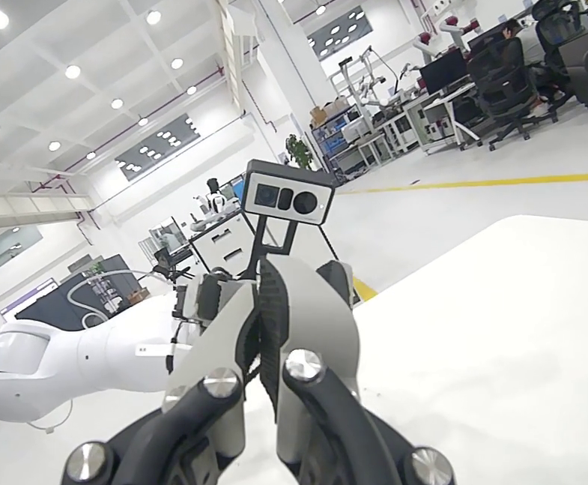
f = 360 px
So how far away from us is the surface at 556,69 in this picture?
[1] 3.69 m
[2] 7.21 m
Answer: [1] 3.69 m
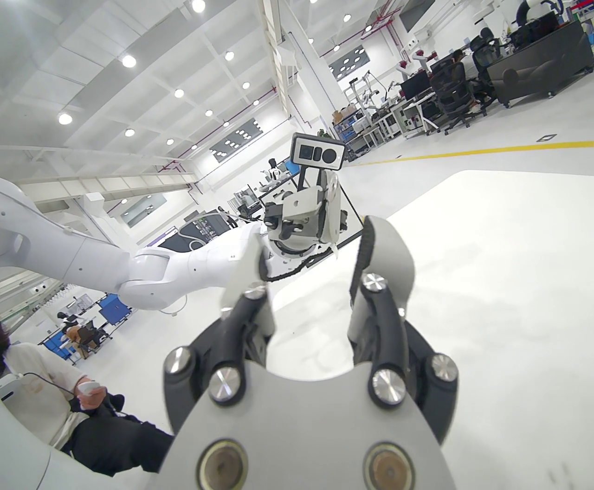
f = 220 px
So how far away from us is the surface at 396,137 in this picture?
[1] 8.29 m
[2] 12.98 m
[3] 20.30 m
[4] 5.30 m
Answer: [4] 5.30 m
